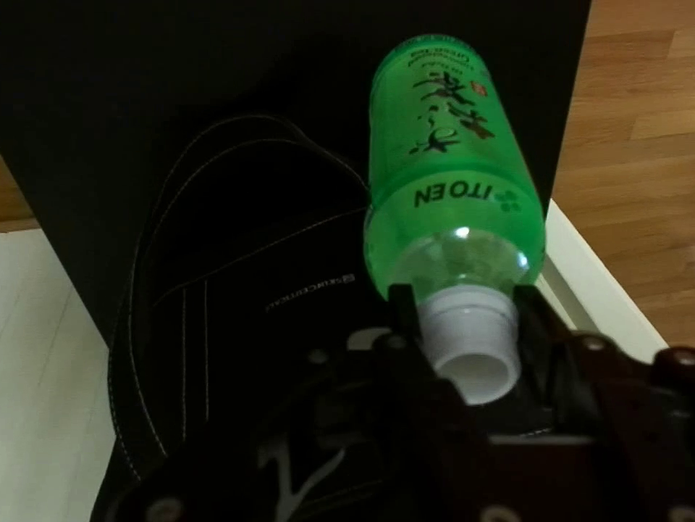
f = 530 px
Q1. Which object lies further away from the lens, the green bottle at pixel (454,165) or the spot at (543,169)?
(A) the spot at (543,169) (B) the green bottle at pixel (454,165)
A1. (A) the spot at (543,169)

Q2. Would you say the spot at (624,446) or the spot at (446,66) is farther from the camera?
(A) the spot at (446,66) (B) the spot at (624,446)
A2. (A) the spot at (446,66)

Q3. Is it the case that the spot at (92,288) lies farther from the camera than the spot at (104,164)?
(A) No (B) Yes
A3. (B) Yes

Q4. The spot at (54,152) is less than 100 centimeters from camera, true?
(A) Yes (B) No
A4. (A) Yes

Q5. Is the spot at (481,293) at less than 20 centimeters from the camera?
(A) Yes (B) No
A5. (A) Yes

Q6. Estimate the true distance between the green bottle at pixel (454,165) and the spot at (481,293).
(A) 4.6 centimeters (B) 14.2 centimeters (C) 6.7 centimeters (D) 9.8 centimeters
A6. (A) 4.6 centimeters

